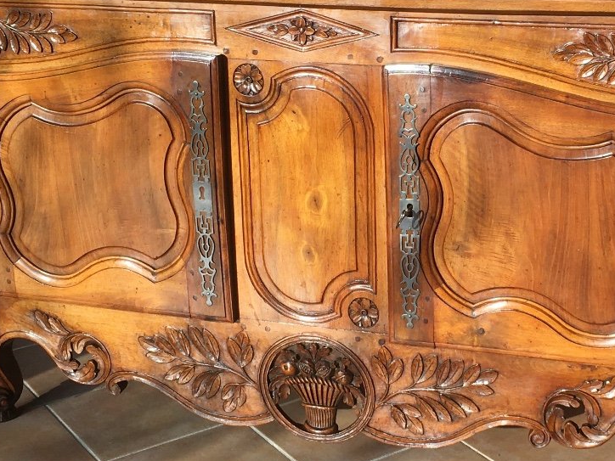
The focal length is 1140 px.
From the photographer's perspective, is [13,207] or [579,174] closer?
[579,174]

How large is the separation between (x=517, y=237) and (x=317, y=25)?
513 mm

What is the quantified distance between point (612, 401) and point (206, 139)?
2.91ft

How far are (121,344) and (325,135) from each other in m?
0.67

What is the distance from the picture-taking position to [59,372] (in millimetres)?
2814

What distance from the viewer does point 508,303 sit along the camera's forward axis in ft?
6.70

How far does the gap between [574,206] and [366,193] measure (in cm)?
38

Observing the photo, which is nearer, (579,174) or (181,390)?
(579,174)

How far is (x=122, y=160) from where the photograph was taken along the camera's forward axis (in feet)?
7.25

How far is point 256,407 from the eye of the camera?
7.58 ft

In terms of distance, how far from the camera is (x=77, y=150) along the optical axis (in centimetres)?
224

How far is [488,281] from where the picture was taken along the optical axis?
2.04 meters

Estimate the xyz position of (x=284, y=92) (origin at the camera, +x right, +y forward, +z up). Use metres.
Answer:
(-0.04, 2.05, 0.25)

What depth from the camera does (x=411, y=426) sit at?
2198 millimetres

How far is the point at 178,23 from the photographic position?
2.07 meters

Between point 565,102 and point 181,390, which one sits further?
point 181,390

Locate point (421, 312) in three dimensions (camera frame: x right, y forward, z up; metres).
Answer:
(0.21, 2.10, -0.15)

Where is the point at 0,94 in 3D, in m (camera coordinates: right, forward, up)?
(-0.60, 2.26, 0.27)

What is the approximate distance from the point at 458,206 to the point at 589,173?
0.24 metres

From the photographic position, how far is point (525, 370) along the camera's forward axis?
6.83 ft

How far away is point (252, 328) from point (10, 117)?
632 millimetres
